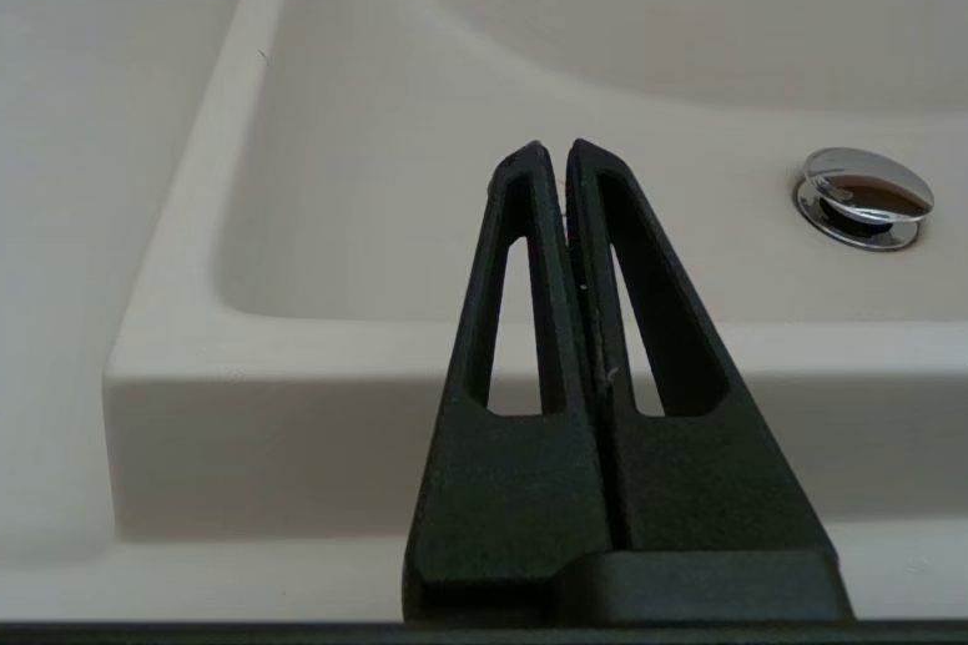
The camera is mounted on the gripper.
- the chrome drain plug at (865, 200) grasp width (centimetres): 6
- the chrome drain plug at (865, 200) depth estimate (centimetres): 40
